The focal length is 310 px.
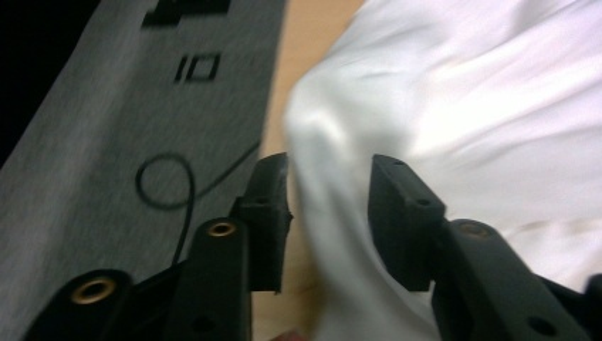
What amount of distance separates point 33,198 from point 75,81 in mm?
477

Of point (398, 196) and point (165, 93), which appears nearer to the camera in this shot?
point (398, 196)

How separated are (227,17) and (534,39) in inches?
48.80

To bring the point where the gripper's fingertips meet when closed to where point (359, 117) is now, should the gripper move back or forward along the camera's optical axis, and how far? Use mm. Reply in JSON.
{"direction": "forward", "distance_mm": 46}

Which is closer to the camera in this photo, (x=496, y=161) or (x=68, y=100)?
(x=496, y=161)

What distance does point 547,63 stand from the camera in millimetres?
169

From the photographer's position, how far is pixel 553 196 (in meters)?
0.138

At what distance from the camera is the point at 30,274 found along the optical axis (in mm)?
853

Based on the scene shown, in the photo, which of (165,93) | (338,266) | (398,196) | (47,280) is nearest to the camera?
(398,196)

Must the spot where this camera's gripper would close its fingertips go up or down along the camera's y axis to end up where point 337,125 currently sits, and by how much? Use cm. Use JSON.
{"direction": "up", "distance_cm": 3.1}

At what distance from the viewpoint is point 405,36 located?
0.617 feet

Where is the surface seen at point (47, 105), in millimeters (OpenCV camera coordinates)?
(-942, -241, 1134)

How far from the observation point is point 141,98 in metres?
1.085

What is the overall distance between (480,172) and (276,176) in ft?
0.356

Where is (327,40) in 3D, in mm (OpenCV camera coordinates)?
(17, -84, 199)

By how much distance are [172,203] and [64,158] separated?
1.488 feet

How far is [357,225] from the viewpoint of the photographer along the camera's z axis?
13.0 cm

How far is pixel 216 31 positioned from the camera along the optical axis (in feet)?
3.892

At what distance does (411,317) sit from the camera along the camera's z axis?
0.328 ft

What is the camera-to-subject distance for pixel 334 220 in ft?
0.449

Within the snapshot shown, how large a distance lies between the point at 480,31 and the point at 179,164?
0.901m

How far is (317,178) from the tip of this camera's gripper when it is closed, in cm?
3.0

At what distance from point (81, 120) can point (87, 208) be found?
357 mm

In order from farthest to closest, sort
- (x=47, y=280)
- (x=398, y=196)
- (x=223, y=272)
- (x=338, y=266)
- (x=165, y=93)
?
(x=165, y=93) → (x=47, y=280) → (x=338, y=266) → (x=398, y=196) → (x=223, y=272)

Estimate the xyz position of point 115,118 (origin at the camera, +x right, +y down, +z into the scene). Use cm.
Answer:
(-64.2, -18.0, 106.0)

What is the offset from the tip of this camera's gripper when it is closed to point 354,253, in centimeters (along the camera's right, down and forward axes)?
(1.4, 2.9, 2.1)

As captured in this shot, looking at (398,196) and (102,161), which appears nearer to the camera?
(398,196)
